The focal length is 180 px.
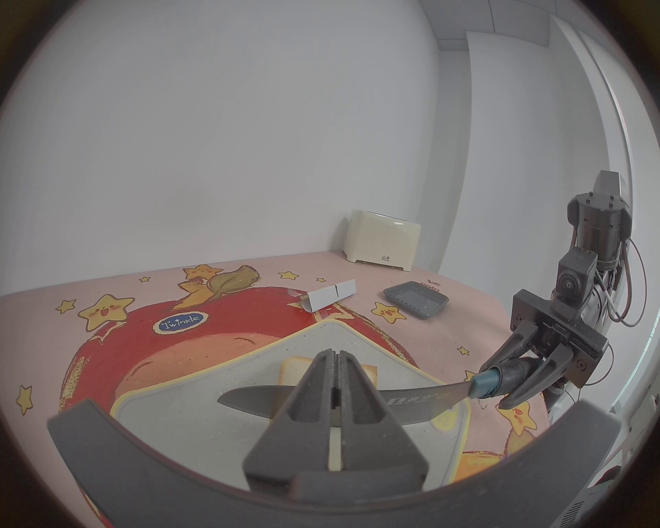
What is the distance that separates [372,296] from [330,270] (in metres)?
0.12

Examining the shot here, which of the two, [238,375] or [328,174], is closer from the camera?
[238,375]

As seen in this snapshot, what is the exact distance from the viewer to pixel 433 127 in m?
0.75

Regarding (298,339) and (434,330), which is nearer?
(298,339)

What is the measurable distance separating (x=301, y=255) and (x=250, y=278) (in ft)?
0.64

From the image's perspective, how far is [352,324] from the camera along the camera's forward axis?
0.23m

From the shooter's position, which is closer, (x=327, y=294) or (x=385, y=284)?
(x=327, y=294)

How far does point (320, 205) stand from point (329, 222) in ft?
0.22

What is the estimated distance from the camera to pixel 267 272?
0.32 metres

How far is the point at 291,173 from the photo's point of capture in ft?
1.23

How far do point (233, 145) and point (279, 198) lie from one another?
0.14 meters

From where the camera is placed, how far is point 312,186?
1.430ft

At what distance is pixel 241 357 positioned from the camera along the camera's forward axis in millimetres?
136

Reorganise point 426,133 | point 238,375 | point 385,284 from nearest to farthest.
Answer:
point 238,375 → point 385,284 → point 426,133

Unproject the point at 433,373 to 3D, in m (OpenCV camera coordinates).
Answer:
(0.109, 0.117, 0.160)

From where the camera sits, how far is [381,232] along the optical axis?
0.49m

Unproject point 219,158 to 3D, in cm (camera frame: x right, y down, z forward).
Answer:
(-19.4, -18.2, 24.8)

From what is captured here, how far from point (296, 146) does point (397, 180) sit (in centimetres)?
59.1

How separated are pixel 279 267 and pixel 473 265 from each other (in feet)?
3.18

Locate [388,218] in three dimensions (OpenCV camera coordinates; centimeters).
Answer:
(15.7, -12.9, 48.4)

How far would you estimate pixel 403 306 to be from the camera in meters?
0.29

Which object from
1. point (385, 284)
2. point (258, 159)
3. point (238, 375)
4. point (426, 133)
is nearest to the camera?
point (238, 375)

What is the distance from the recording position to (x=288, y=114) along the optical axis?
1.022 feet
